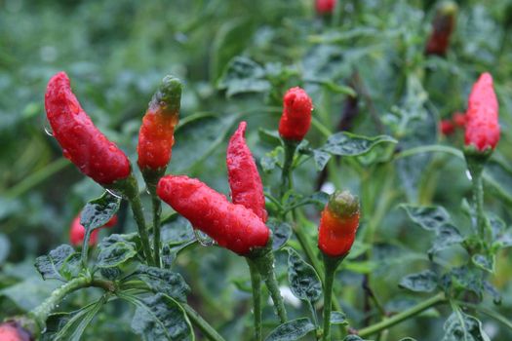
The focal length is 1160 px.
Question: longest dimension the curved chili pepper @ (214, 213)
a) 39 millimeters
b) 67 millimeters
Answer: a) 39 millimeters

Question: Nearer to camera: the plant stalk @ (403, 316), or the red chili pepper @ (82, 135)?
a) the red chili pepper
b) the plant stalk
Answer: a) the red chili pepper

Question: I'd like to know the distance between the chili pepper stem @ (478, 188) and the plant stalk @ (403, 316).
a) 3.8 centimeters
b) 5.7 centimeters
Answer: b) 5.7 centimeters

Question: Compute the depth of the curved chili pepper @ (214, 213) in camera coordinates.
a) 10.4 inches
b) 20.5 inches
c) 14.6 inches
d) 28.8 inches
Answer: c) 14.6 inches

